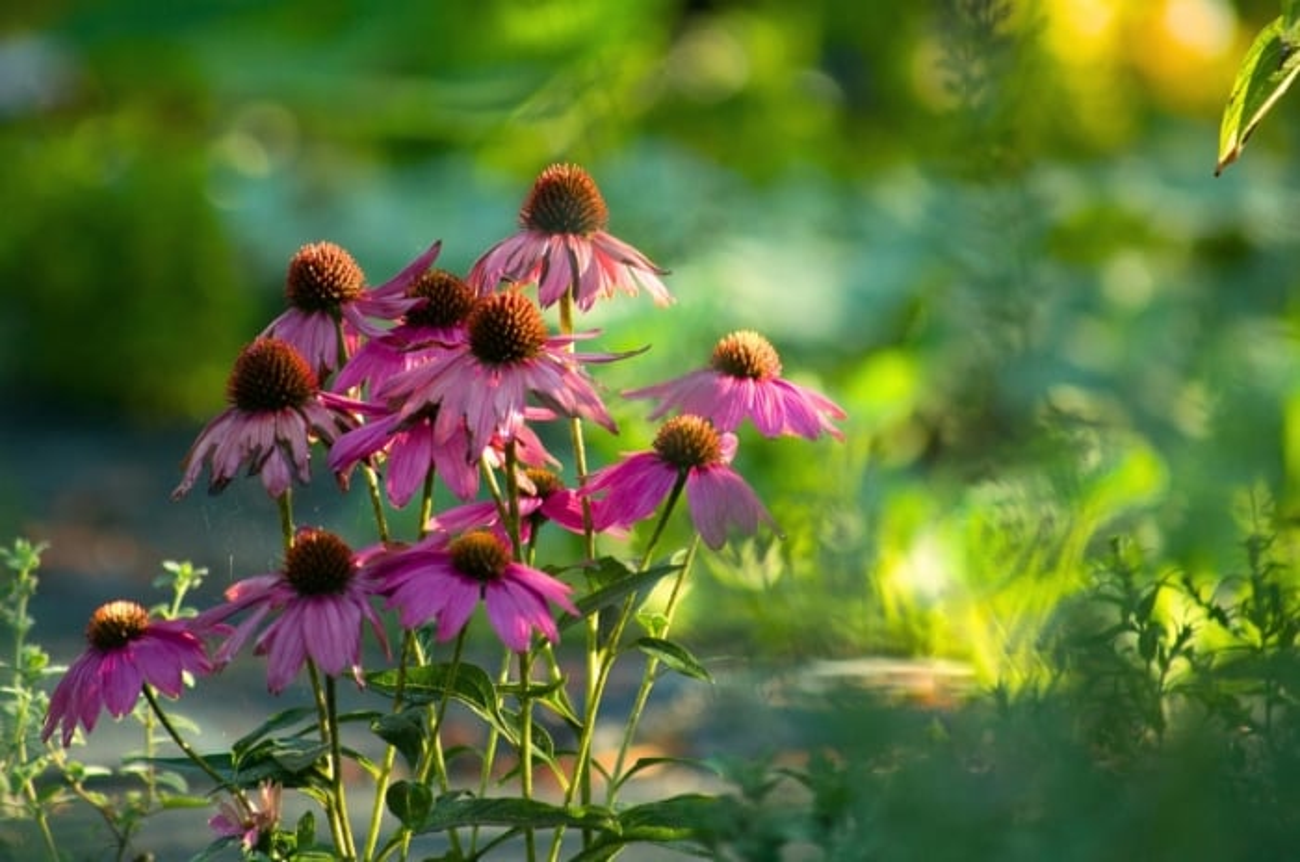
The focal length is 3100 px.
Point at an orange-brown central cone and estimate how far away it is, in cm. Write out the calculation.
Pixel: (270, 378)
Edges: (227, 383), (314, 374)
Size in the image = sqrt((314 - 227)^2 + (383 - 374)^2) = 87 px
Physical size: about 3.0 cm
Distance = focal length * physical size / size in the image = 3100 * 3.0 / 87 = 106.9 cm
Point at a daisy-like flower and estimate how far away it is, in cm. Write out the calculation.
Pixel: (500, 376)
Edges: (377, 396), (617, 357)
Size in the image = sqrt((617 - 377)^2 + (396 - 357)^2) = 243 px
Physical size: about 8.1 cm
Distance = focal length * physical size / size in the image = 3100 * 8.1 / 243 = 103.3 cm
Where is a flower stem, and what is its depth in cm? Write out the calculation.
Pixel: (649, 675)
Edges: (606, 803), (697, 534)
Size in the image = sqrt((697 - 606)^2 + (803 - 534)^2) = 284 px
Physical size: about 10.1 cm
Distance = focal length * physical size / size in the image = 3100 * 10.1 / 284 = 110.2 cm
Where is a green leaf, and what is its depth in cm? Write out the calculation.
Pixel: (511, 814)
Edges: (429, 814), (613, 818)
Size in the image = sqrt((613 - 429)^2 + (818 - 814)^2) = 184 px
Physical size: about 6.2 cm
Distance = focal length * physical size / size in the image = 3100 * 6.2 / 184 = 104.5 cm
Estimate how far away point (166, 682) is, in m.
1.05
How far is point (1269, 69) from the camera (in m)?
1.07
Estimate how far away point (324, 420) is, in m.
1.06
